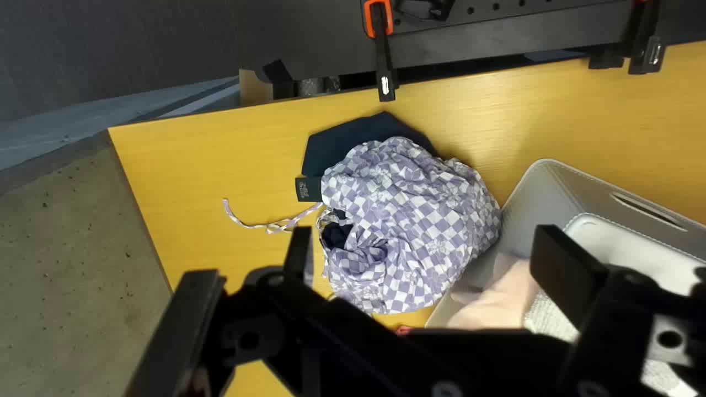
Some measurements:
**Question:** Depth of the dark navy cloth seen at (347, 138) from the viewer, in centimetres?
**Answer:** 60.2 centimetres

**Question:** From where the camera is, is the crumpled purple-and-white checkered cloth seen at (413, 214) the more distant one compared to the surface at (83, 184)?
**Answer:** no

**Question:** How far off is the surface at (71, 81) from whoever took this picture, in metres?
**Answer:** 1.423 metres

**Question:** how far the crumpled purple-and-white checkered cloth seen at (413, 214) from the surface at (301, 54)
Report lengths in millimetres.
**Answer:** 256 millimetres

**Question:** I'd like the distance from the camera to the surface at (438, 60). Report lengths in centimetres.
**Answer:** 47.6 centimetres

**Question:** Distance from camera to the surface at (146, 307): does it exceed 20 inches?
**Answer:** yes

